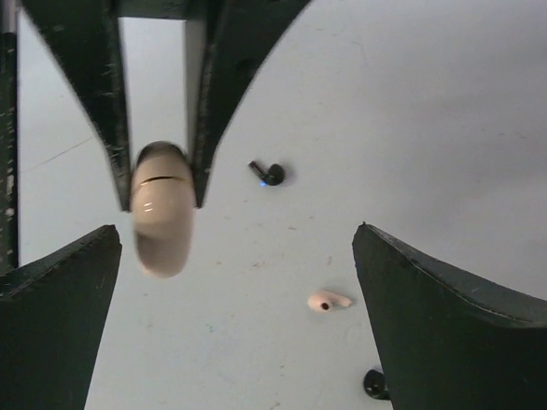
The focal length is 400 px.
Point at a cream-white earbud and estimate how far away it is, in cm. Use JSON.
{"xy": [161, 195], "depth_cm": 14.1}
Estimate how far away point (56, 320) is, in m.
0.098
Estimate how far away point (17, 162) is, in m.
0.343
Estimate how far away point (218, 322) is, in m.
0.299
